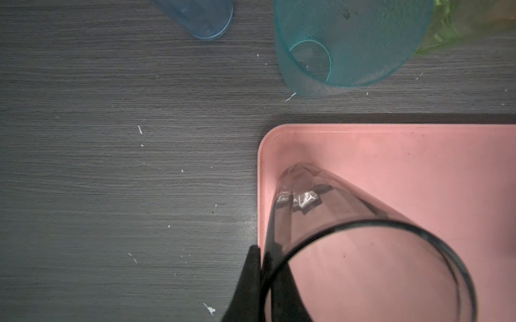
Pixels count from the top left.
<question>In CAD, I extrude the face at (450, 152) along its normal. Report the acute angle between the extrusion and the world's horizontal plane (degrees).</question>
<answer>90 deg</answer>
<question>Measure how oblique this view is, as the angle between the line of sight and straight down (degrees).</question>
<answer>12 deg</answer>
